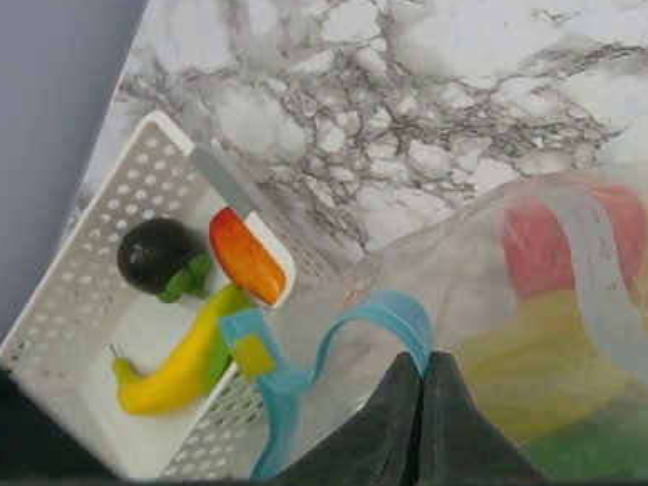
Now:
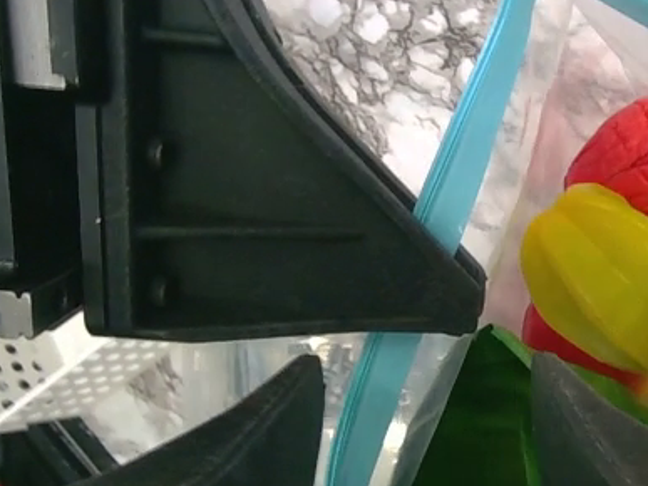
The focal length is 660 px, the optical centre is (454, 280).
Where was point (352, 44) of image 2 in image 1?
[319, 158]
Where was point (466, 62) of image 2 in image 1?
[414, 144]
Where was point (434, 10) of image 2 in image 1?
[378, 109]
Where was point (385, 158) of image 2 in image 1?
[368, 245]
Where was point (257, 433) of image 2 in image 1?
on the gripper
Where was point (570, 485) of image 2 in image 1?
on the gripper
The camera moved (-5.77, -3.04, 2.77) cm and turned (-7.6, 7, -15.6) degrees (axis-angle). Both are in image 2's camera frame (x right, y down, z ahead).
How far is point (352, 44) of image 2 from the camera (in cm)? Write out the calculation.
In image 1: (319, 158)
Lens distortion: small
Without the rotation = (319, 158) rotated by (7.6, -7, 15.6) degrees = (280, 14)
Shift in x = 280 − 352 = -72 px
Pixels from centre = 280 − 454 = -174 px
Depth = (focal length × move right − pixels from centre × move ahead) / shift = (660 × (-5.77) − (-174) × 2.77) / (-72) = (-3808.2 − (-481.98)) / (-72) = -3326.22 / (-72) = 46.2 cm
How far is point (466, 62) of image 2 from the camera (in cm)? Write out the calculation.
In image 1: (414, 144)
Lens distortion: small
Without the rotation = (414, 144) rotated by (7.6, -7, 15.6) degrees = (382, 31)
Shift in x = 382 − 466 = -84 px
Pixels from centre = 382 − 454 = -72 px
Depth = (focal length × move right − pixels from centre × move ahead) / shift = (660 × (-5.77) − (-72) × 2.77) / (-84) = (-3808.2 − (-199.44)) / (-84) = -3608.76 / (-84) = 43.0 cm
